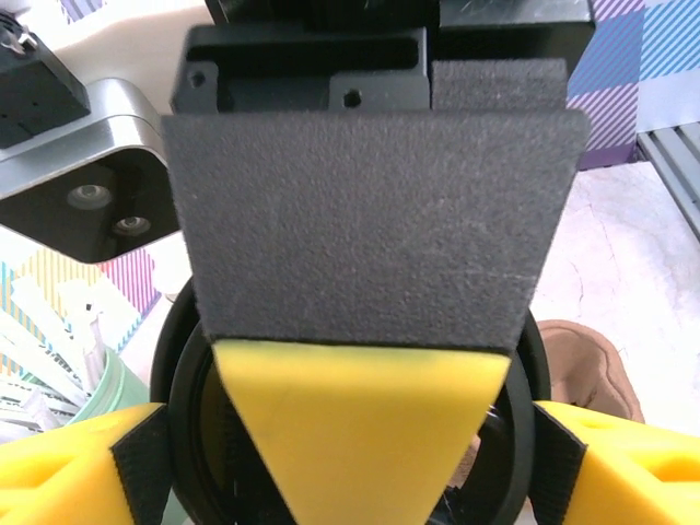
### Could you tell me how far to the left or right the lid seen at column 184, row 448 is from the fingers?
34mm left

